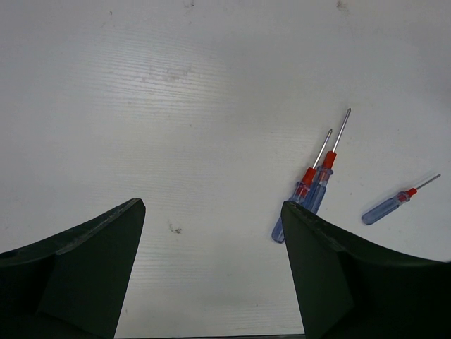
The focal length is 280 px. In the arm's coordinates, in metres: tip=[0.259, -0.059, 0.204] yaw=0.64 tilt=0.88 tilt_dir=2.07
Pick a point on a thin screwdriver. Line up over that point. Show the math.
Thin screwdriver: at (384, 208)
Going straight down, the gripper lands at: (193, 185)
Gap right in the picture ≈ 0.254 m
Gap up in the picture ≈ -0.032 m
Picture right, in the arm's axes = (cos(yaw), sin(yaw)) = (cos(0.64), sin(0.64)) = (0.802, 0.597)
Picture up, in the arm's axes = (-sin(yaw), cos(yaw)) = (-0.597, 0.802)
Move = gap right × picture right + gap up × picture up = 0.254 × (0.802, 0.597) + (-0.032) × (-0.597, 0.802) = (0.223, 0.126) m
New position = tip + move = (0.259, -0.059) + (0.223, 0.126) = (0.482, 0.067) m
Length of the move = √(0.223² + 0.126²) = 0.256 m
Lined up already (within 0.02 m)? 0.256 ≥ 0.02, so no
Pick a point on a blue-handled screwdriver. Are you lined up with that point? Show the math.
Blue-handled screwdriver: at (313, 200)
Going straight down, the gripper lands at: (193, 185)
Gap right in the picture ≈ 0.150 m
Gap up in the picture ≈ -0.019 m
Picture right, in the arm's axes = (cos(yaw), sin(yaw)) = (cos(0.64), sin(0.64)) = (0.802, 0.597)
Picture up, in the arm's axes = (-sin(yaw), cos(yaw)) = (-0.597, 0.802)
Move = gap right × picture right + gap up × picture up = 0.150 × (0.802, 0.597) + (-0.019) × (-0.597, 0.802) = (0.132, 0.074) m
New position = tip + move = (0.259, -0.059) + (0.132, 0.074) = (0.391, 0.015) m
Length of the move = √(0.132² + 0.074²) = 0.151 m
Lined up (within 0.02 m)? 0.151 ≥ 0.02, so no
